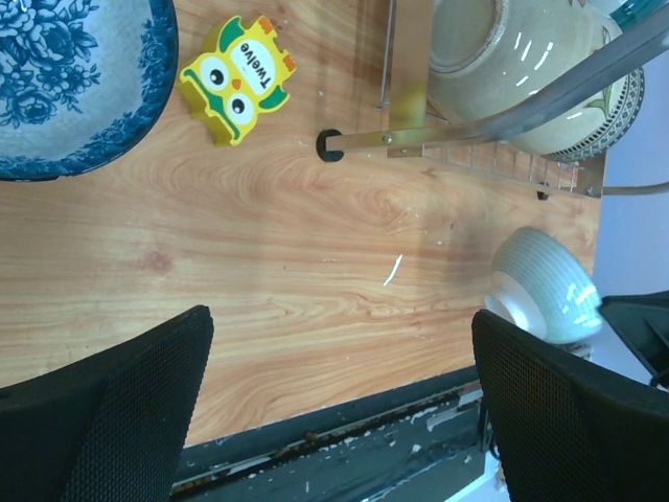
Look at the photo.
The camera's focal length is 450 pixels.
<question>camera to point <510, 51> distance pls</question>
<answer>10.2 inches</answer>
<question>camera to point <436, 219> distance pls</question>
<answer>17.0 inches</answer>
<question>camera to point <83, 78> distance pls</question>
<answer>8.0 inches</answer>
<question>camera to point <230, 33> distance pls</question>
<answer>9.8 inches</answer>
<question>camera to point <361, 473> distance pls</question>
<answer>15.6 inches</answer>
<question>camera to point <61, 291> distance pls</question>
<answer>8.7 inches</answer>
